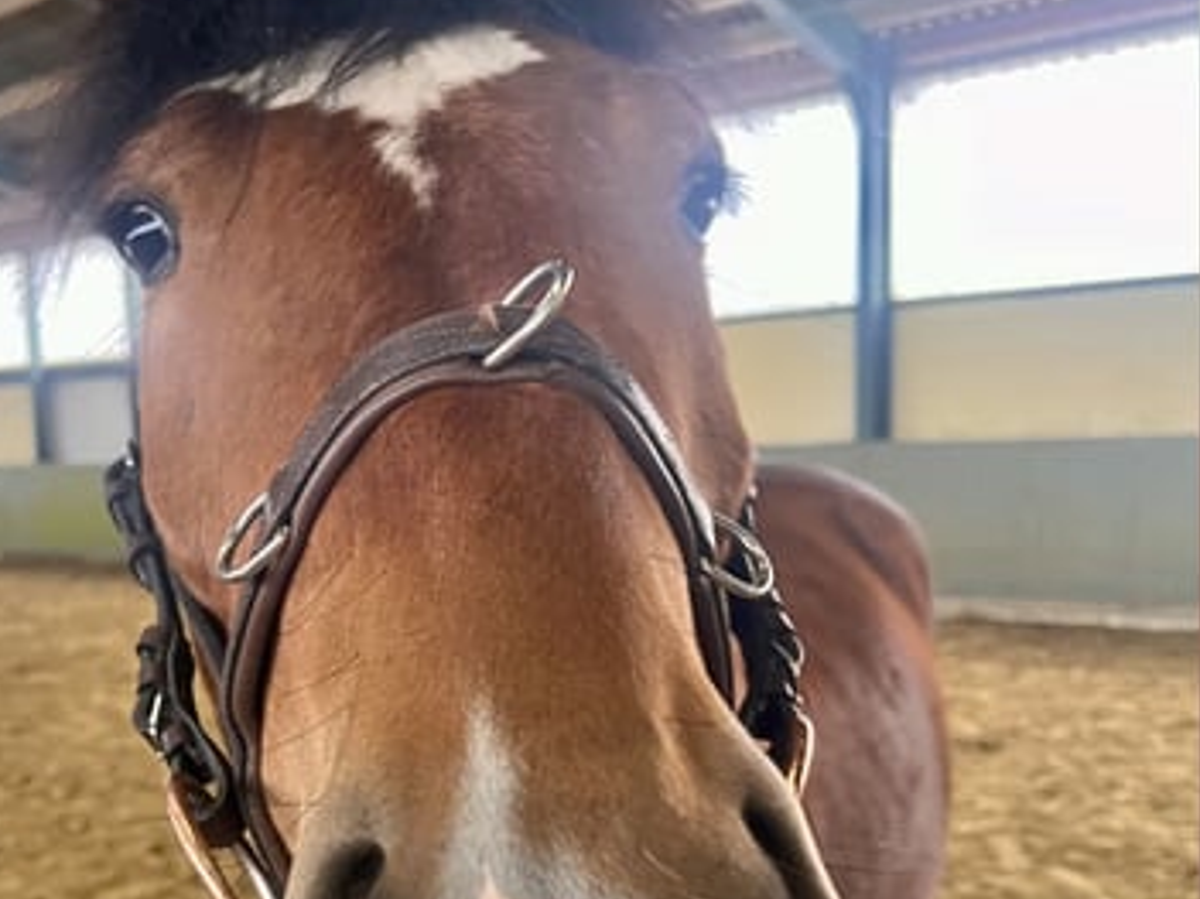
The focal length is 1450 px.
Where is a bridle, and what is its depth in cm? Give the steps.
Position in the image: (285, 528)
Edge pixels: (135, 719), (675, 452)
Apparent size = √((675 - 135)² + (719 - 452)²) = 602 px
Physical size ≈ 20.0 cm
Distance from the camera = focal length · physical size / apparent size = 1450 · 20.0 / 602 = 48.2 cm
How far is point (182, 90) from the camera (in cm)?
54.5
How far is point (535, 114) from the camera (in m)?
0.51
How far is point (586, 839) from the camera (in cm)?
38.7
